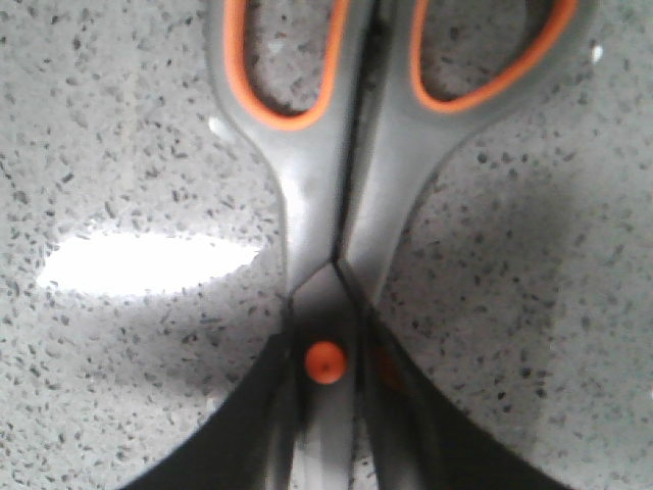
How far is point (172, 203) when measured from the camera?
0.119m

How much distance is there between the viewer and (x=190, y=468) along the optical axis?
0.218ft

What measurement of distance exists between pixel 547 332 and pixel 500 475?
70 mm

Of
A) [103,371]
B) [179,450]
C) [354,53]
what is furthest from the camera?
[103,371]

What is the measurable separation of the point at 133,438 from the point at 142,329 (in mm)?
29

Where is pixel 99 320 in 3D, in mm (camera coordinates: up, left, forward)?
(-21, 55, 124)

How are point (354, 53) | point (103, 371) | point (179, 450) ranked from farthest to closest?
point (103, 371) > point (354, 53) > point (179, 450)

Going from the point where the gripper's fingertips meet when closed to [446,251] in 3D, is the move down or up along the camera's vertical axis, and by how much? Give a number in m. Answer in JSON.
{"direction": "up", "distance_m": 0.027}

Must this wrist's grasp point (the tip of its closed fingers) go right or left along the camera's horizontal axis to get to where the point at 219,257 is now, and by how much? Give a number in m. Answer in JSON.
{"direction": "left", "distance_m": 0.028}

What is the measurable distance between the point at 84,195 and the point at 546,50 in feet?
0.351

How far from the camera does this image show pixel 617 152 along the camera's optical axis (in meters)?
0.118

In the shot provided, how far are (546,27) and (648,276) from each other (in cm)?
6.4

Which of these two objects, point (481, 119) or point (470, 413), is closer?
point (481, 119)

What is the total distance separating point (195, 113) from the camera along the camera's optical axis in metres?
0.116

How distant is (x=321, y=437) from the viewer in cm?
12.4

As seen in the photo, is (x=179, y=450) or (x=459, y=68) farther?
(x=459, y=68)

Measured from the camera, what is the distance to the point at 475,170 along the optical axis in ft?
0.388

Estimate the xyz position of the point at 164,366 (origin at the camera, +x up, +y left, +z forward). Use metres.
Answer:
(-0.033, 0.040, 0.126)

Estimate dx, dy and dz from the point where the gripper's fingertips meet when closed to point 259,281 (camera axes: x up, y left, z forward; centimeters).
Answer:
(2.0, 1.9, 0.6)

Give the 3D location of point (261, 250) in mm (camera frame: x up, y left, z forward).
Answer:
(-4, 15, 121)

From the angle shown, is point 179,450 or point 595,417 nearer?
point 179,450

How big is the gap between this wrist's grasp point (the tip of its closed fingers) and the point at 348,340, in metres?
0.008

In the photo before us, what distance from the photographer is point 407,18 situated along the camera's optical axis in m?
0.104

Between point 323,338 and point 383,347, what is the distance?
1.8 centimetres

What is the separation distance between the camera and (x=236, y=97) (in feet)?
0.355

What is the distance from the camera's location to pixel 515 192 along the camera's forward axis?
11.9cm

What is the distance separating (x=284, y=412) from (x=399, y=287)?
45 mm
